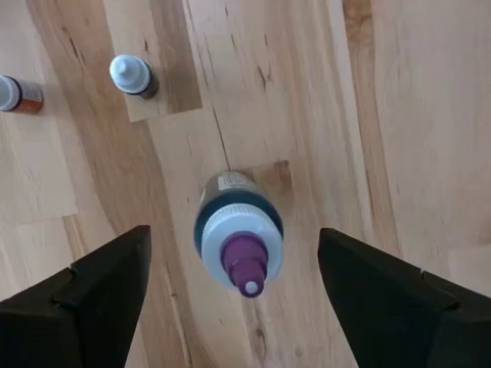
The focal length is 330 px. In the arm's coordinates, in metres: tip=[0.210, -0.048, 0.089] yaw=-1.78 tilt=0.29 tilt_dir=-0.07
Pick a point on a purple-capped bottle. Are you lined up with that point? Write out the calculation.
Purple-capped bottle: at (237, 237)
Spot straight below the gripper: (241, 244)
Offset right in the picture: about -0.002 m
Offset up in the picture: about 0.004 m
Picture right, in the arm's axes = (cos(yaw), sin(yaw)) = (cos(-1.78), sin(-1.78)) = (-0.208, -0.978)
Picture up, in the arm's axes = (-sin(yaw), cos(yaw)) = (0.978, -0.208)
Move = offset right * picture right + offset up * picture up = -0.002 * (-0.208, -0.978) + 0.004 * (0.978, -0.208) = (0.004, 0.001) m
Target = tip + move = (0.210, -0.048) + (0.004, 0.001) = (0.214, -0.047) m
Length of the move = sqrt(0.004^2 + 0.001^2) = 0.004 m
Lined up (within 0.02 m)? 0.004 < 0.02, so yes
